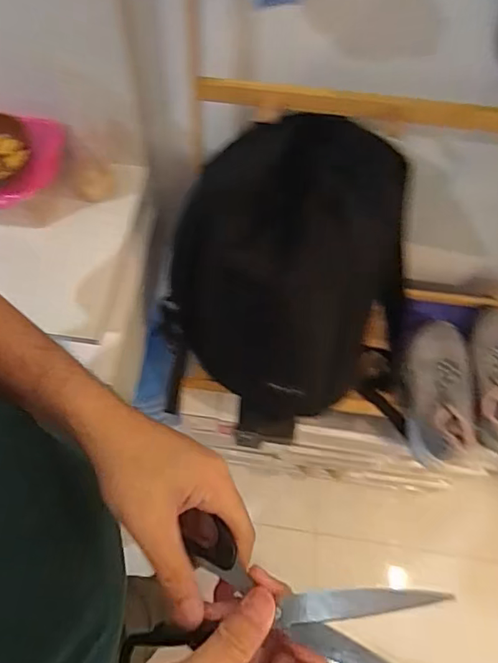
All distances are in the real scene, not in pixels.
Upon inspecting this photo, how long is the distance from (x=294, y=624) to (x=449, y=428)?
2.009 ft

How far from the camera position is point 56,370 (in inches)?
14.27

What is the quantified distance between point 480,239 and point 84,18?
0.735 meters

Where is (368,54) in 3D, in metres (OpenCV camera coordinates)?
(0.152, -0.364, 0.583)

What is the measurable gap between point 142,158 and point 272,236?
26.5 cm

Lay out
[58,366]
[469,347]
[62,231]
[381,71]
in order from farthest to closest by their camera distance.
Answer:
[469,347]
[62,231]
[381,71]
[58,366]

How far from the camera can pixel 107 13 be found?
526 mm

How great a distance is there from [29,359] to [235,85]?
0.408 metres

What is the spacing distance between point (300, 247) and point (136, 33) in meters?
0.350

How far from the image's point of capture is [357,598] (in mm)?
317

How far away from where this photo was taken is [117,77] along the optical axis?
1.990 feet

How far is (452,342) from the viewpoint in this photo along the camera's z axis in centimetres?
94.3

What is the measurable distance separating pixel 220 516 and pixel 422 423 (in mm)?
601

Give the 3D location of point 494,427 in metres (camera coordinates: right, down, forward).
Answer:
(0.381, 0.129, 0.841)

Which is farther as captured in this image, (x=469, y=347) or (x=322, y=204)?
(x=469, y=347)

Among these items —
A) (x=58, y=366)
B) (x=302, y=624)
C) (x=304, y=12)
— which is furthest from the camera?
(x=304, y=12)

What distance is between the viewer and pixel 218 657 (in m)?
0.310

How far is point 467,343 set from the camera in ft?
3.074

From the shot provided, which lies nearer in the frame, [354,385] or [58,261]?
[58,261]

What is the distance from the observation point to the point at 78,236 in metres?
0.705

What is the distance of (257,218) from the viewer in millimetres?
621

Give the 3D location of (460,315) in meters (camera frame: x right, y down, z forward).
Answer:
(0.390, -0.052, 0.953)

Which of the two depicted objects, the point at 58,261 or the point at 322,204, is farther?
the point at 58,261
